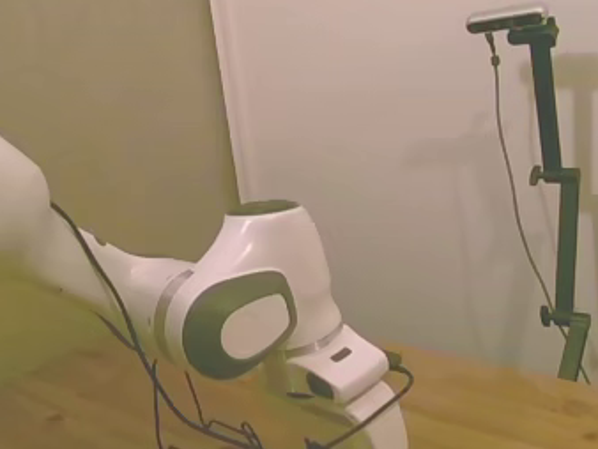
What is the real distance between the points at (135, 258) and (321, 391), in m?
0.21
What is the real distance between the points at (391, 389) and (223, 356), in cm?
16.7
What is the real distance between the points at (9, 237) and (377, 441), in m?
0.36
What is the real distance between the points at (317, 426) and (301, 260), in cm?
18.1
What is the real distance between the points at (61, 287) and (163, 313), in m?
0.10
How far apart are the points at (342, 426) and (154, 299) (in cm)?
21.3
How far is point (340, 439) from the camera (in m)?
0.66
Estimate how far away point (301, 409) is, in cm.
69.6
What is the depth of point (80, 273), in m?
0.61
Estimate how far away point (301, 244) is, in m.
0.62
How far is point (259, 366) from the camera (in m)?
0.73
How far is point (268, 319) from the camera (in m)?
0.58
